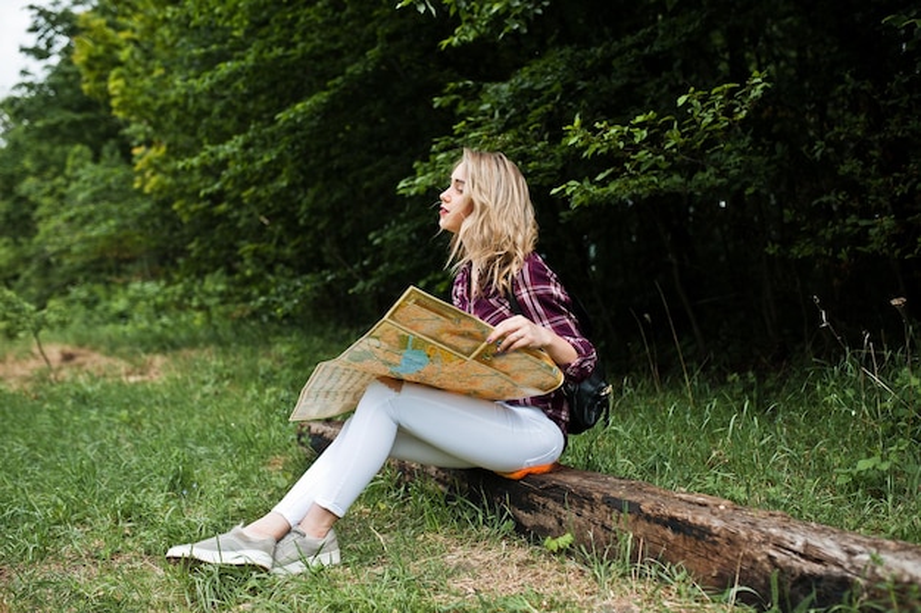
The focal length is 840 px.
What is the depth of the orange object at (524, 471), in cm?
297.5
